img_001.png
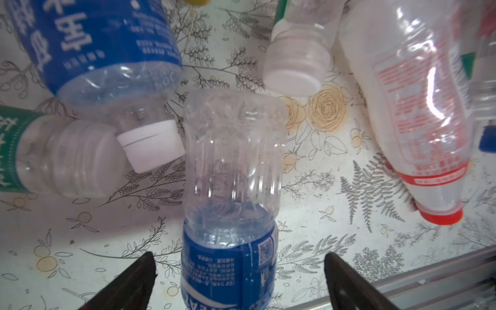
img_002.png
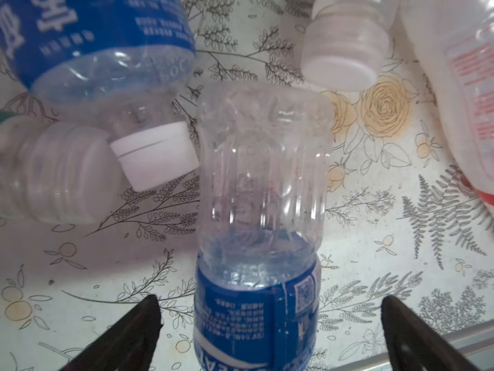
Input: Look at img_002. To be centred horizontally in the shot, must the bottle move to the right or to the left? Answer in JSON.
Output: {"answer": "right"}
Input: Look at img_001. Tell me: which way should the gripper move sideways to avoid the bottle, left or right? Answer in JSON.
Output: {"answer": "right"}
